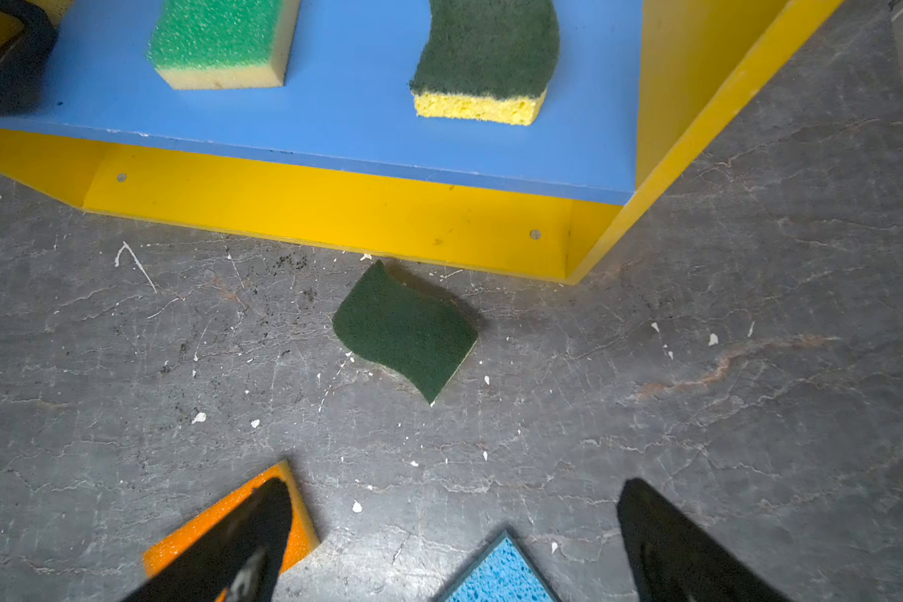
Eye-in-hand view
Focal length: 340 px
<question>gripper pushed 4 inches where it points... still short of the yellow underside seen at column 515, row 111? (Y/N)</question>
<answer>Y.</answer>
<question>Distance of the bright green coarse-pored rectangular sponge seen at column 222, row 39 from the gripper fingertips? Tell me briefly.</question>
<answer>Around 9 inches, I'd say.</answer>
<question>Must the jaws be moved left so they line up with the blue board seen at column 340, row 119? (Y/N)</question>
<answer>Y.</answer>
<question>Before grasping the yellow underside seen at column 515, row 111, what lateral and vertical alignment move is needed? Tell me briefly.</question>
<answer>Just 1 inch to the right and 4 inches up.</answer>
<question>The blue board seen at column 340, row 119: how far above or below the gripper axis, as the wrist camera sees it? Tell me briefly.</question>
<answer>Target offset 3 inches up.</answer>
